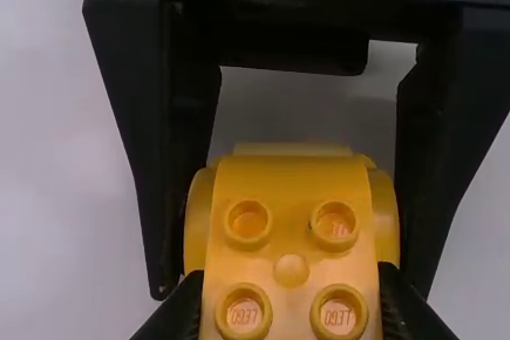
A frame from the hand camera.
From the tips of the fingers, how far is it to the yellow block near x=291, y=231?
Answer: 16 mm
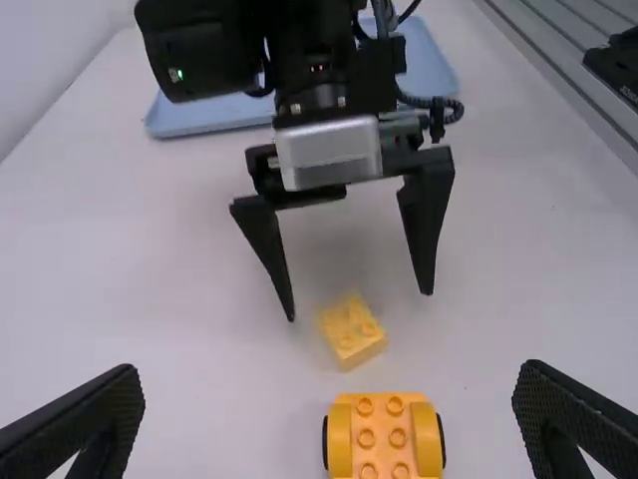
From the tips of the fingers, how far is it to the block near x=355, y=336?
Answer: 152 mm
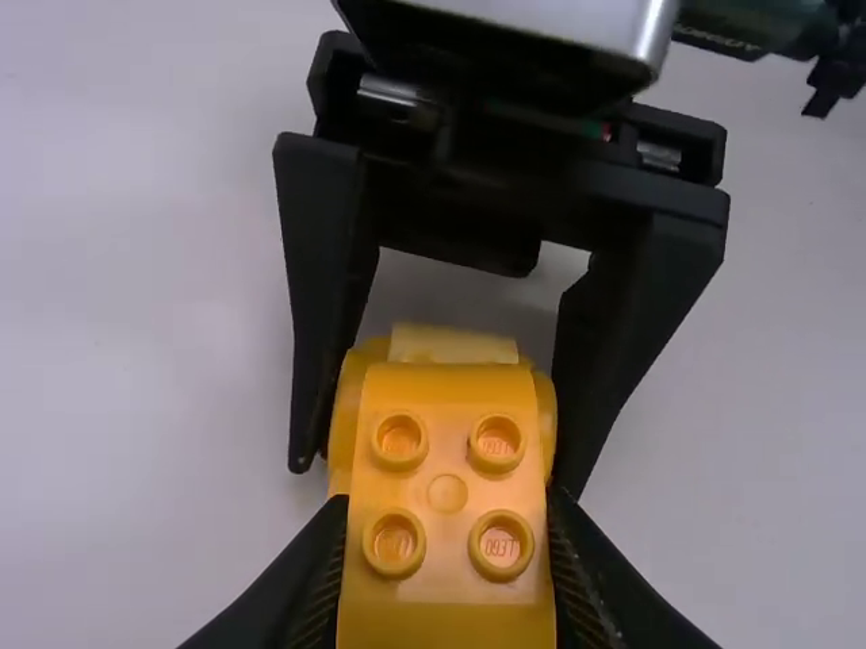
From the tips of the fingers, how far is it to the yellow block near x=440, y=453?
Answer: 15 mm
